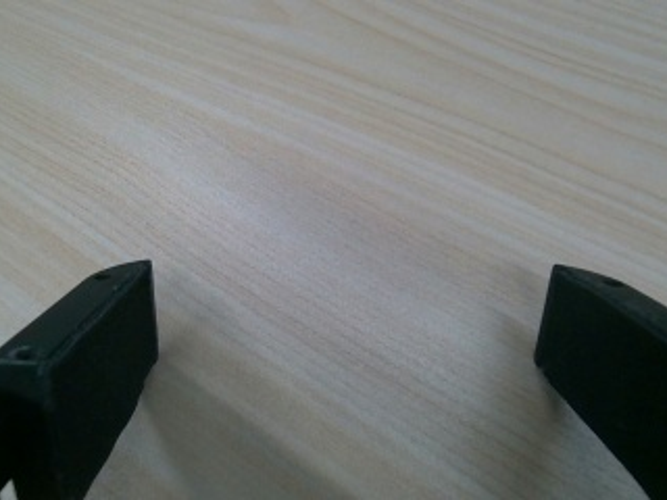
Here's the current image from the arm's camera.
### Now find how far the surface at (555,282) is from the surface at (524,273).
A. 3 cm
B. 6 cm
A.

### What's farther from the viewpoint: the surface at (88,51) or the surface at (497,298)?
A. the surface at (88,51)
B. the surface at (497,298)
A.

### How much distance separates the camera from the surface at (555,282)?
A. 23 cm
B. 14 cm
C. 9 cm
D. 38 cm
C.

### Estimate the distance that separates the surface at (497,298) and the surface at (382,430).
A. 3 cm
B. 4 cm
B.

